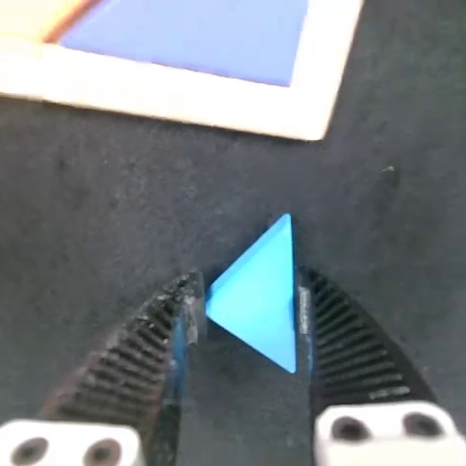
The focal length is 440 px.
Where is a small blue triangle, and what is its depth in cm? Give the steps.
Pixel: (250, 298)
Opposite edges: (208, 295), (294, 293)
Apparent size = √((294 − 208)² + (295 − 293)²) = 86 px
True size ≈ 2.4 cm
Distance = focal length × true size / apparent size = 440 × 2.4 / 86 = 12.3 cm
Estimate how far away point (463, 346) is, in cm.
15.4
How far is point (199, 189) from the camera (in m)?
0.12
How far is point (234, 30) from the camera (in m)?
0.10
